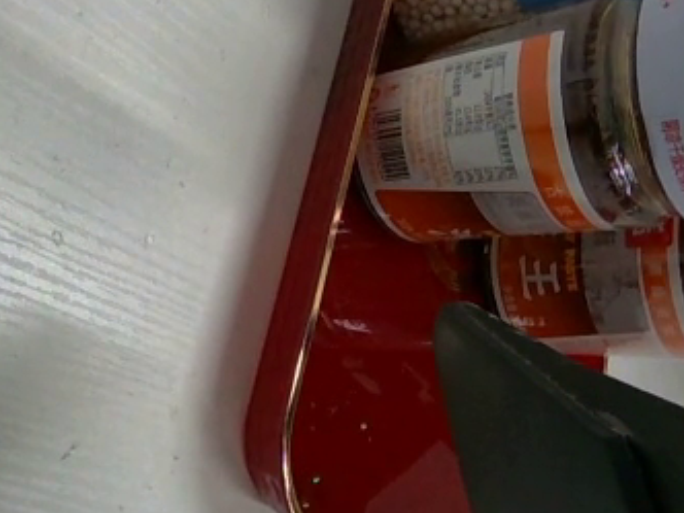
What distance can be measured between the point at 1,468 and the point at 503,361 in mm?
100

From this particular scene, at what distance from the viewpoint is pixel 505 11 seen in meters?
0.239

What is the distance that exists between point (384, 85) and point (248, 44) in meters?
0.040

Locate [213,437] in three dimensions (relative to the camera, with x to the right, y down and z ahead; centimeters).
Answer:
(-3.2, 4.4, 19.6)

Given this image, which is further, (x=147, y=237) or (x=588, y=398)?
(x=147, y=237)

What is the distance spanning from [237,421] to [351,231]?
6.7 centimetres

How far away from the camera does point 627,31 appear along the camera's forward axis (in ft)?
0.615

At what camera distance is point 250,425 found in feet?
0.663

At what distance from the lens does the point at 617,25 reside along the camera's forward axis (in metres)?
0.190

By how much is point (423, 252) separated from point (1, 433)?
152mm

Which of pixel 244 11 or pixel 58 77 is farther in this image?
pixel 244 11

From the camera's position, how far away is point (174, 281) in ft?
0.620

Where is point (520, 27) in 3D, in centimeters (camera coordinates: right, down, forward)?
(4.4, -5.8, 20.9)

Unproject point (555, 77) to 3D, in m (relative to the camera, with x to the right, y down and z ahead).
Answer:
(0.049, -0.042, 0.194)

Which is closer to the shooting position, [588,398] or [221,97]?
[588,398]

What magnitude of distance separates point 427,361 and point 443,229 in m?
0.050

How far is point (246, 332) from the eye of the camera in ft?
0.679

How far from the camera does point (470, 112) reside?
0.207 m

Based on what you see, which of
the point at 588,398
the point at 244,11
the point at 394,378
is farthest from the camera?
the point at 394,378

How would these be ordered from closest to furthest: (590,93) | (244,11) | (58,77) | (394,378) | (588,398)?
(588,398) → (58,77) → (590,93) → (244,11) → (394,378)

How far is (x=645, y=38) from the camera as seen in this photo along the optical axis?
0.184 meters

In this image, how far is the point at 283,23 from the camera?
0.224 meters

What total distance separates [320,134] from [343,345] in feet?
0.198
